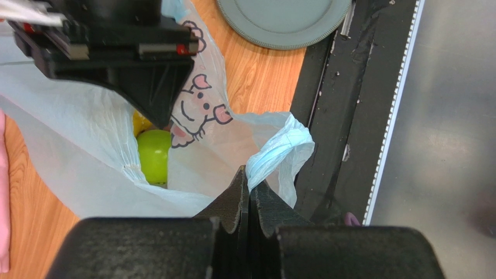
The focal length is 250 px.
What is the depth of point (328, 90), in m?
0.403
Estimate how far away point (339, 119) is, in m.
0.399
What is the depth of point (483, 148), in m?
0.400
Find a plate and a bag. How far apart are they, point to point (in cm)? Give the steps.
Plate: at (283, 24), depth ≈ 39.8 cm
Bag: at (71, 115), depth ≈ 20.5 cm
Gap across the image ≈ 25.9 cm
Depth gap = 39.8 - 20.5 = 19.3 cm
Straight-line distance = sqrt(gap across the image^2 + depth gap^2) = sqrt(25.9^2 + 19.3^2) = 32.3 cm
